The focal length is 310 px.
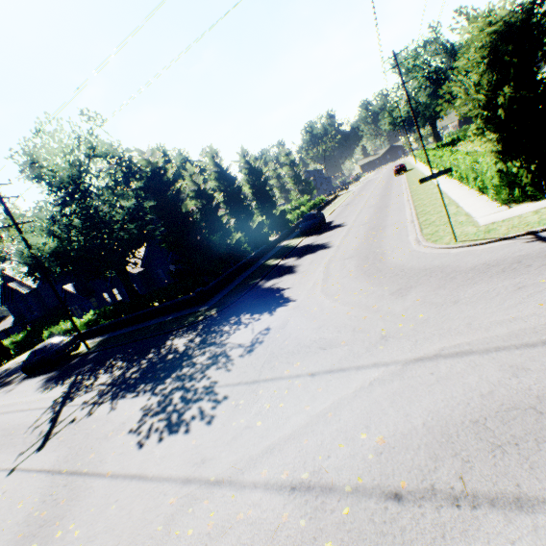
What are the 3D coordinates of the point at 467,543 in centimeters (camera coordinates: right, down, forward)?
(190, 266, 312)

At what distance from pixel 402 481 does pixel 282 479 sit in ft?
5.65

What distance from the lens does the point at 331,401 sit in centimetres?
586

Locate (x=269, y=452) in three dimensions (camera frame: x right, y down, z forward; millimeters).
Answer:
(-69, 3056, 5268)

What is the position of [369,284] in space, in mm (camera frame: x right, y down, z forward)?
(3297, 378, 10731)

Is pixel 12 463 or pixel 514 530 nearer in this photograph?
pixel 514 530

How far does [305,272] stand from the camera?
1603 centimetres

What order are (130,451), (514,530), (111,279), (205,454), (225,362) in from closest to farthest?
(514,530), (205,454), (130,451), (225,362), (111,279)

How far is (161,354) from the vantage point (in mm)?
12947

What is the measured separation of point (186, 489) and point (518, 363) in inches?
228

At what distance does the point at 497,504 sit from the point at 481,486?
8.5 inches

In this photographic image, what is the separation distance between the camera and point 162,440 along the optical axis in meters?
6.85

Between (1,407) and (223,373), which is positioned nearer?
(223,373)

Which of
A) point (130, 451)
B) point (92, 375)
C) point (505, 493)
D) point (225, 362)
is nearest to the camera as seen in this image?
point (505, 493)

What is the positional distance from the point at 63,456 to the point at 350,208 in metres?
33.3

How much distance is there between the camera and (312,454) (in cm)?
487

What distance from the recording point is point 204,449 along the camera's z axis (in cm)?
602

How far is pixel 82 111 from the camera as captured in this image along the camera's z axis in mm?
20132

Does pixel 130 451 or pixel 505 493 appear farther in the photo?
pixel 130 451

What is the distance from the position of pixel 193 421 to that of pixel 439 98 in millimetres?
82056

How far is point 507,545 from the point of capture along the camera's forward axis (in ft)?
9.84

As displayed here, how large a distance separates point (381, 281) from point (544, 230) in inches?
180

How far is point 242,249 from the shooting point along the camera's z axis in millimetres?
25666
